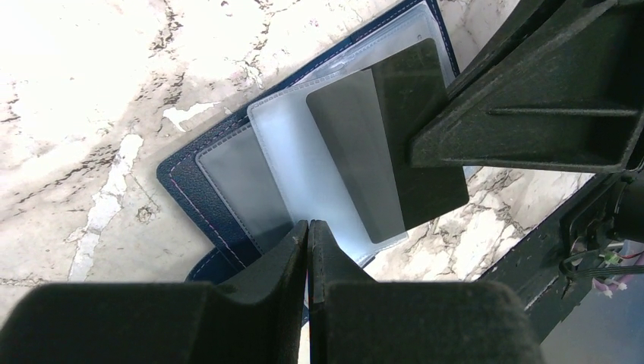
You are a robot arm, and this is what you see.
camera to pixel (605, 57) distance pls
Answer in cm. Roughly is fine. Answer: 12cm
Please report the distance between the lens and pixel (367, 199). Answer in cm. Roughly is fine. Answer: 15cm
I need the actual distance from pixel (367, 199) to pixel (322, 195), not the on-screen one. Answer in cm. Roughly is fine. Answer: 2cm
How far are pixel (605, 57) and pixel (408, 150) from each other, in cm? Roughly is fine. Answer: 8cm
